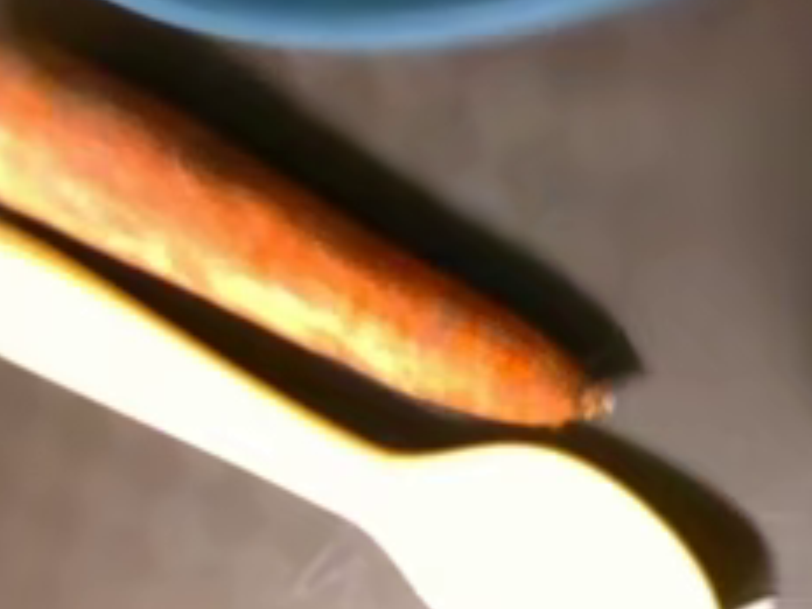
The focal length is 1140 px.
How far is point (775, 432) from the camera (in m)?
0.161
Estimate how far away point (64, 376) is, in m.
0.197
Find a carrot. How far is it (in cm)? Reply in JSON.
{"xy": [33, 127], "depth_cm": 17.4}
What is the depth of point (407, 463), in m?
0.171
